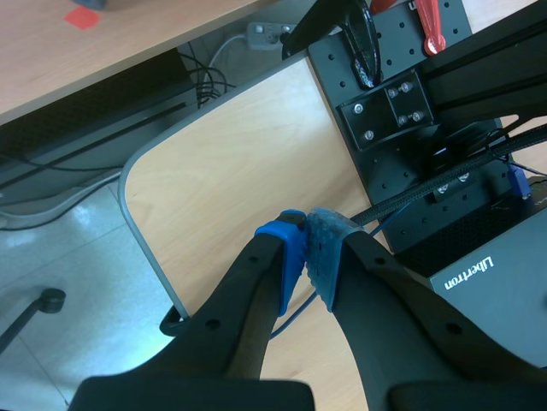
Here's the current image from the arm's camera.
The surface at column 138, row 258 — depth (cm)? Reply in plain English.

The surface at column 138, row 258 sits about 102.4 cm away.

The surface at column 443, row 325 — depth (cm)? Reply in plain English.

The surface at column 443, row 325 sits about 6.6 cm away.

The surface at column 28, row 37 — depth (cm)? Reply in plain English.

The surface at column 28, row 37 sits about 30.8 cm away.

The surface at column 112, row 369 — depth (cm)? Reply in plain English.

The surface at column 112, row 369 sits about 104.7 cm away.

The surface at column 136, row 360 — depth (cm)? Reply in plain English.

The surface at column 136, row 360 sits about 106.0 cm away.

